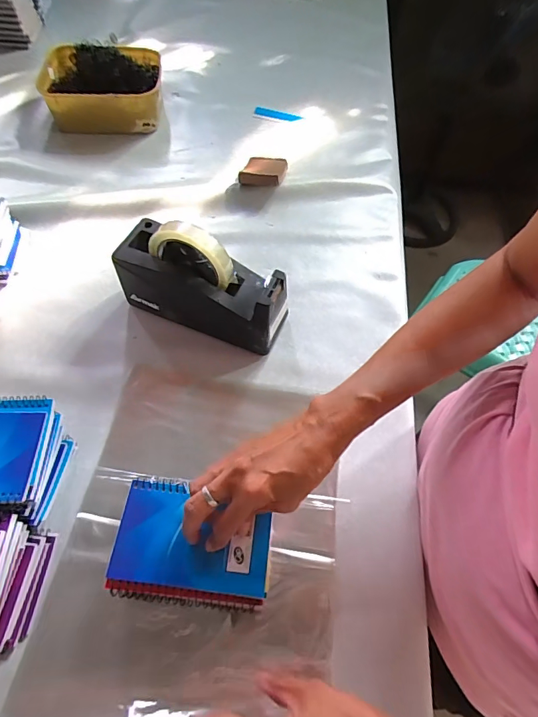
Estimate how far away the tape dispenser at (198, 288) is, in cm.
49.7
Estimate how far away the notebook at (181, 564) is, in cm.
35.7
